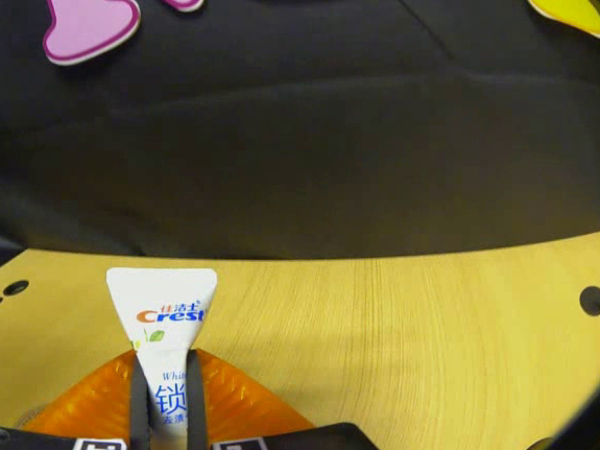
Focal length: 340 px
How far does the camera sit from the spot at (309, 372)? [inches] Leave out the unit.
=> 10.8
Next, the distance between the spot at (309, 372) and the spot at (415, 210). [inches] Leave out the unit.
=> 8.3
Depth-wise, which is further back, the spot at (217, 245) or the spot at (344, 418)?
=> spot at (217, 245)
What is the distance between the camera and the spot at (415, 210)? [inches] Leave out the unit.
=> 14.1
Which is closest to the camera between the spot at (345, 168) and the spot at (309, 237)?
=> spot at (345, 168)
